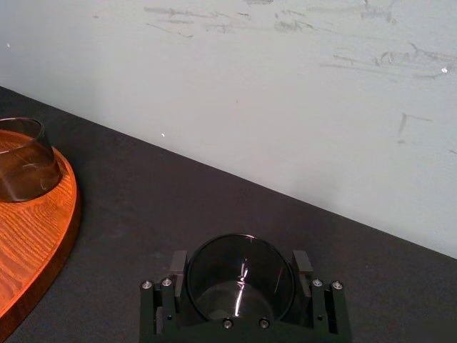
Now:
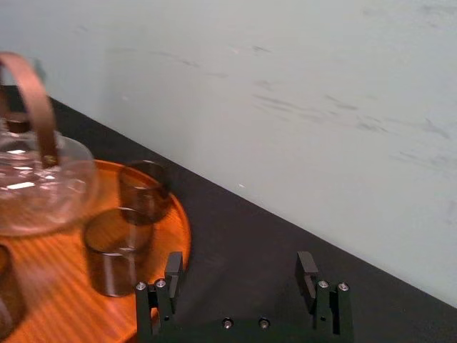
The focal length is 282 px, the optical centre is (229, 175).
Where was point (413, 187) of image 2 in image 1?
[355, 102]
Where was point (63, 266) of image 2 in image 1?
out of view
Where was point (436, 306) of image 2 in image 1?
[391, 245]
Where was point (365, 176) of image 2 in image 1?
[296, 97]
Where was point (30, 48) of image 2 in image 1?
out of view
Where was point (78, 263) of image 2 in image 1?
out of view
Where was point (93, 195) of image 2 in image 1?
out of view
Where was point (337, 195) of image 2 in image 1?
[268, 128]
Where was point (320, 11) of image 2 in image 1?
out of view
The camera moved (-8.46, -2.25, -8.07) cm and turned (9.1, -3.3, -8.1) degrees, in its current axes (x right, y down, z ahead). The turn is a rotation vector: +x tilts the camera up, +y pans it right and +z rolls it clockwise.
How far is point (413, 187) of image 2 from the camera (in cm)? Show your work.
Same point in image 1: (355, 102)
Lens distortion: small
Corrected for the turn = (355, 102) rotated by (-9.1, 3.3, 8.1) degrees = (378, 166)
Disparity in x = 378 - 413 = -35 px
Pixels from centre = 378 - 229 = 149 px
Depth = (focal length * move right - pixels from centre * move ahead) / disparity = (282 * (-8.46) - 149 * (-8.07)) / (-35) = (-2385.72 - (-1202.43)) / (-35) = -1183.29 / (-35) = 33.8 cm
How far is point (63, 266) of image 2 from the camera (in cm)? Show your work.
Same point in image 1: out of view, so can't triangulate
Depth by eye: about 29.2 cm
